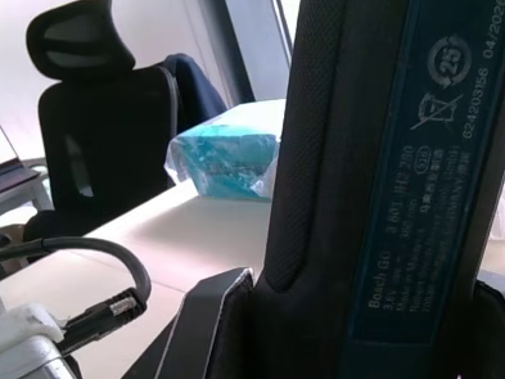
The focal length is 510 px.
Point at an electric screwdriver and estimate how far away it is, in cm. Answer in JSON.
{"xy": [414, 53], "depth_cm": 6.0}
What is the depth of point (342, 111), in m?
0.064
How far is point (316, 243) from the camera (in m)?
0.069
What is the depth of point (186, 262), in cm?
53.4
